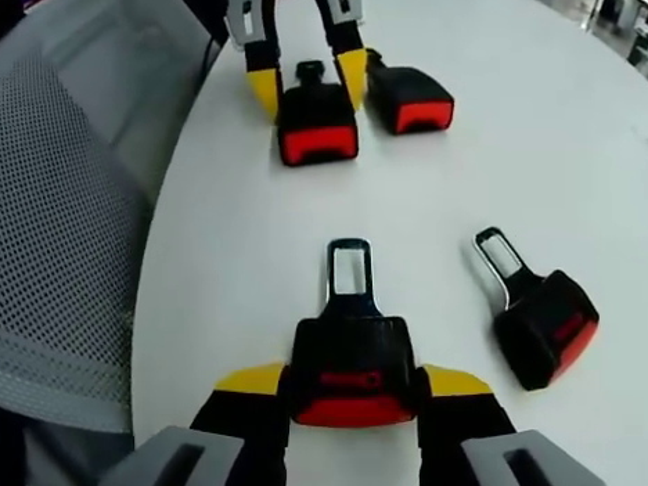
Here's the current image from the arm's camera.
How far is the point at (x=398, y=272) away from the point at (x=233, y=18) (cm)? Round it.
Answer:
21 cm
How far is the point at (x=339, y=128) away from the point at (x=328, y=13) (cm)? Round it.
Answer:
9 cm
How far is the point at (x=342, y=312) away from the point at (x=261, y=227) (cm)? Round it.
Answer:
7 cm
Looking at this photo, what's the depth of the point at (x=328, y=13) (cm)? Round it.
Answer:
16 cm
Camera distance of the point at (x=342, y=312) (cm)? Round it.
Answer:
13 cm
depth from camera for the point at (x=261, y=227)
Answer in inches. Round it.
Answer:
7 in
